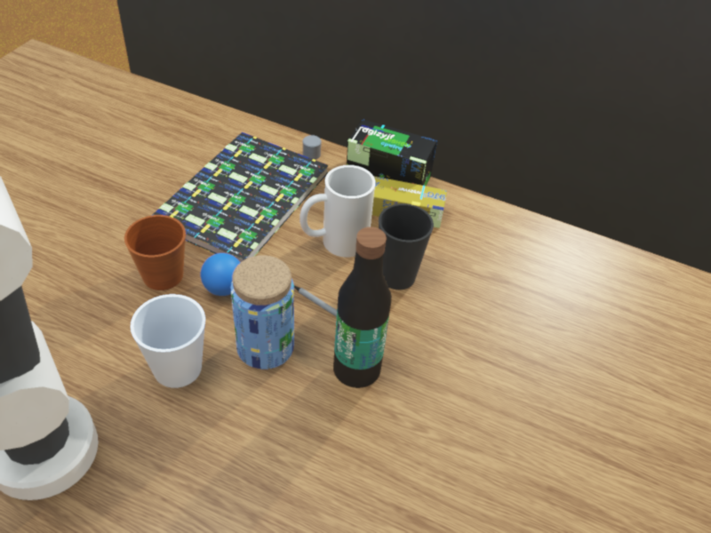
Is it the spot at pixel (549, 402) or the cylinder at (311, 147) that's farther from the camera? Answer in JSON.
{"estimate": "cylinder at (311, 147)"}

camera-to-cup at (170, 331) minus camera-to-spot at pixel (11, 240)? In cm, please. A rough figure will do. Answer in JSON.
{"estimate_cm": 34}

What's the z-distance of the bottle at (363, 314) from the camera? In cm, please. A rough figure will do. Answer in JSON.
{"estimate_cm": 78}

